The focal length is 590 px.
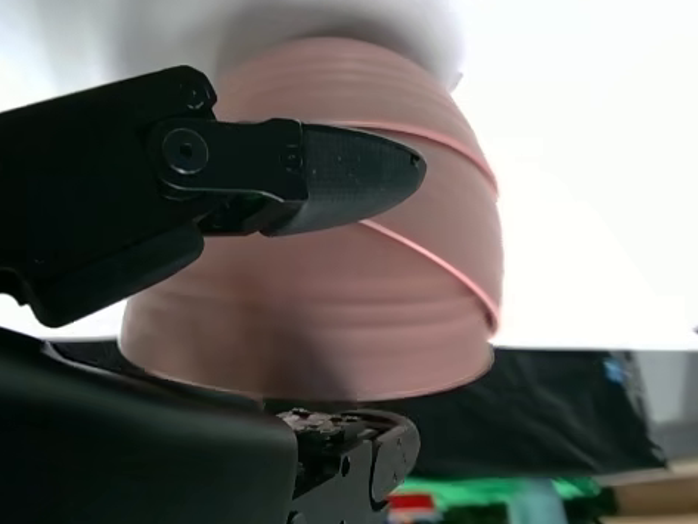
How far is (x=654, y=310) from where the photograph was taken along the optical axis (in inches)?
19.80

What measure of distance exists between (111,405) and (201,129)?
0.043 metres

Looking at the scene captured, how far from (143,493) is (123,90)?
0.056 m

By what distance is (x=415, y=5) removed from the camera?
204 millimetres

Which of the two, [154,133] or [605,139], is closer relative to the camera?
[154,133]

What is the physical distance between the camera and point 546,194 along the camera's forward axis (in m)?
0.321

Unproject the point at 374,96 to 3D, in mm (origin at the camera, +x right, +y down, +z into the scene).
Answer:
(6, -41, 147)

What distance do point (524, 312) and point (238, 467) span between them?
1.460ft

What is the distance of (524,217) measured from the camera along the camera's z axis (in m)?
0.343

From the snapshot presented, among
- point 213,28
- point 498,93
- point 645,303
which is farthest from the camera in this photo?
point 645,303

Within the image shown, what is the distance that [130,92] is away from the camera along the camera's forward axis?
0.084 m

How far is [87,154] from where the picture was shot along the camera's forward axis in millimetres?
77

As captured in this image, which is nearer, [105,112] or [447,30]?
[105,112]

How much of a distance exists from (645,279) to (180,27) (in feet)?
1.235

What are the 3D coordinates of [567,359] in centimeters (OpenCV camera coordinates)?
(33.7, 15.1, 91.8)

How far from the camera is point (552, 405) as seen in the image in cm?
89.5

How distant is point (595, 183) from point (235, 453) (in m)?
0.285

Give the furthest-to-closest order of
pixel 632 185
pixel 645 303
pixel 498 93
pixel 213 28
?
1. pixel 645 303
2. pixel 632 185
3. pixel 498 93
4. pixel 213 28

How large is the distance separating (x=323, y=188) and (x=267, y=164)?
0.040 ft

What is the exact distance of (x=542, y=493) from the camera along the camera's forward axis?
897 millimetres

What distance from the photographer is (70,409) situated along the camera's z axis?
0.062m

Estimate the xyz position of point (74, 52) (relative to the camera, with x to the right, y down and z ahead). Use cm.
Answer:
(-10.0, -7.6, 20.6)
